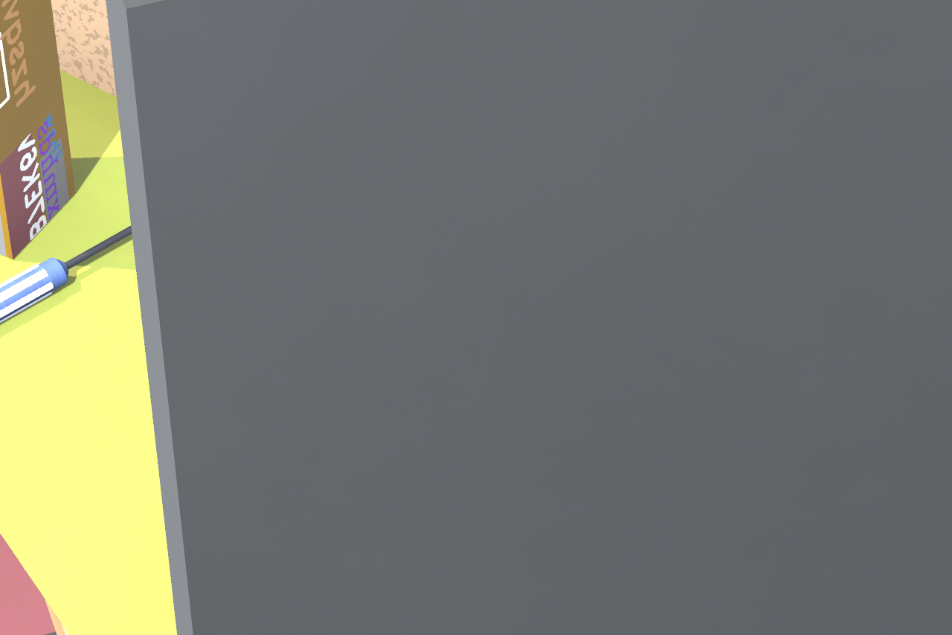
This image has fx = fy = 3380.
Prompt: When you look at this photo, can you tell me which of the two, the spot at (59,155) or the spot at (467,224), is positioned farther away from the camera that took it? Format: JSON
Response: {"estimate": "spot at (59,155)"}

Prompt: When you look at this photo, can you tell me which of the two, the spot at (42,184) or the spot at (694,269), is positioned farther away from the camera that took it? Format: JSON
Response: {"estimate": "spot at (42,184)"}

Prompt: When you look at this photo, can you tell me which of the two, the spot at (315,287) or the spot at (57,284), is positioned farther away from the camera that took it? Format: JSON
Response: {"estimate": "spot at (57,284)"}

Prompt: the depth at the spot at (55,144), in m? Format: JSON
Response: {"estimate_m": 1.36}

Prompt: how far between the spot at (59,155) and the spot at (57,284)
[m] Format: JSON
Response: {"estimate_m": 0.06}

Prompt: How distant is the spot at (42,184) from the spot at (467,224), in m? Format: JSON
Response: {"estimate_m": 0.65}

